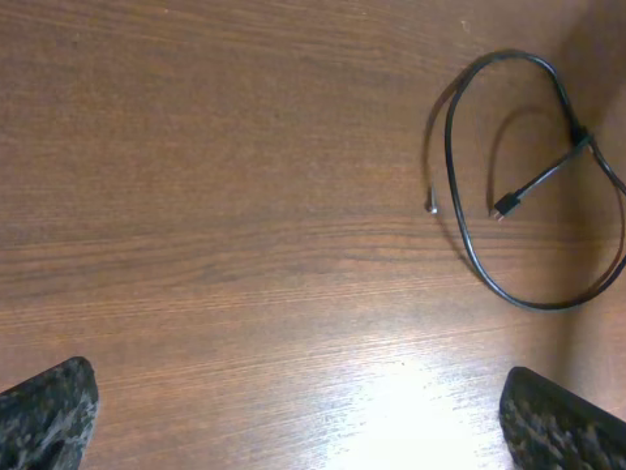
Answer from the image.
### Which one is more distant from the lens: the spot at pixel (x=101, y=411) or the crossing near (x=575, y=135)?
The crossing near (x=575, y=135).

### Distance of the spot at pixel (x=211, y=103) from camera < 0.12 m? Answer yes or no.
No.

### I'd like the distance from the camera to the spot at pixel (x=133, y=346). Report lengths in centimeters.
27.6 cm from the camera.

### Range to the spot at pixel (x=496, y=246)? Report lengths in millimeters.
The depth is 411 mm.

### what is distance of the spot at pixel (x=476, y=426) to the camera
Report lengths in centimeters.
About 39.3 cm.

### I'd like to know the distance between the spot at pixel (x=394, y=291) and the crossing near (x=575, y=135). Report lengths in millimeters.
That's roughly 288 mm.

